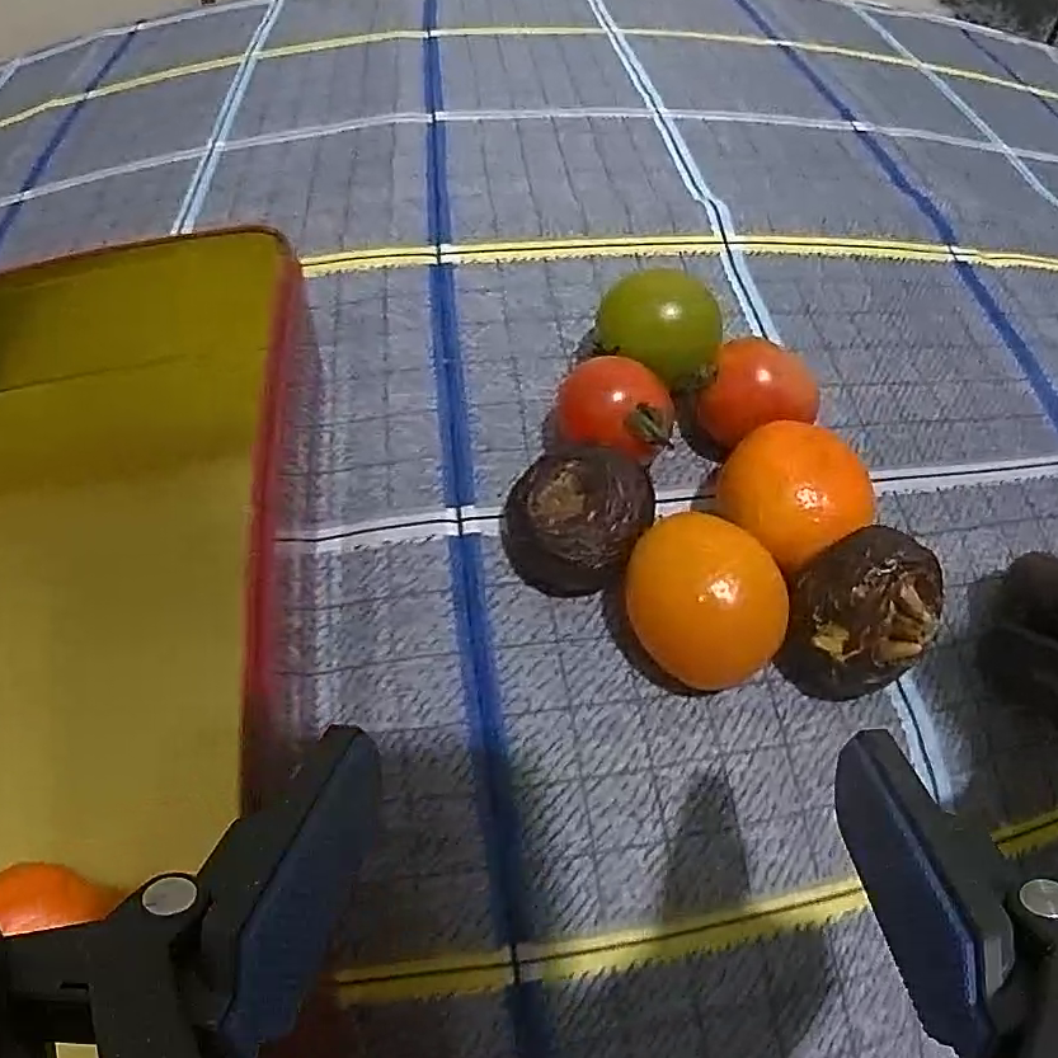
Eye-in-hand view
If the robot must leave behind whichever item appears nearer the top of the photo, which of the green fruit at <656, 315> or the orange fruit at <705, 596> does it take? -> the orange fruit
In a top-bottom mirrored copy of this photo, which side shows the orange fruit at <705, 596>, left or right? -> right
